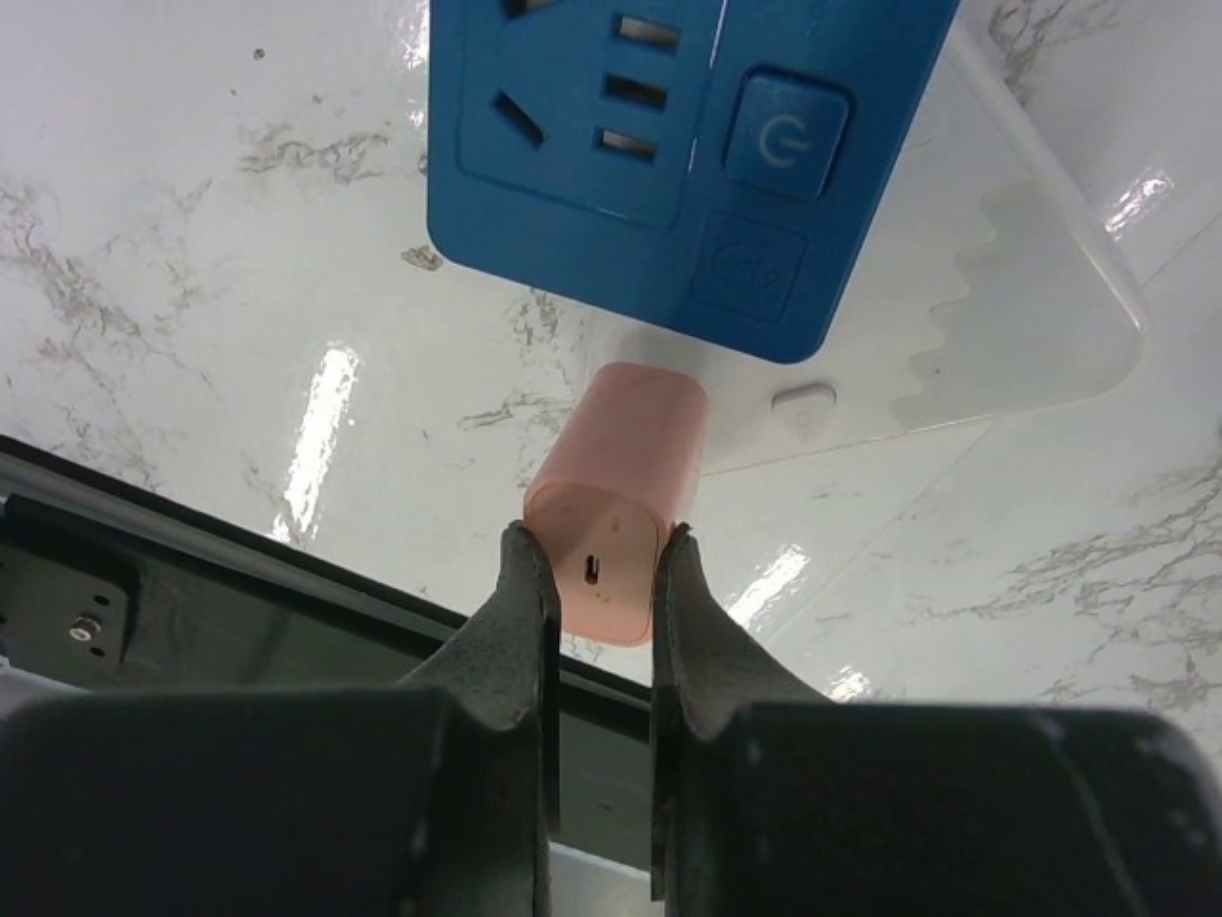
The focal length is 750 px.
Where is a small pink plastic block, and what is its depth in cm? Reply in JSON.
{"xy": [617, 478], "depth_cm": 13.3}
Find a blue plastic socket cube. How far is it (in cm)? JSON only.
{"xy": [688, 151], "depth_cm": 9.0}
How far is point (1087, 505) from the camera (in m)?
0.23
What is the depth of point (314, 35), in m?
0.17
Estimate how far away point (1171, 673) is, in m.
0.28
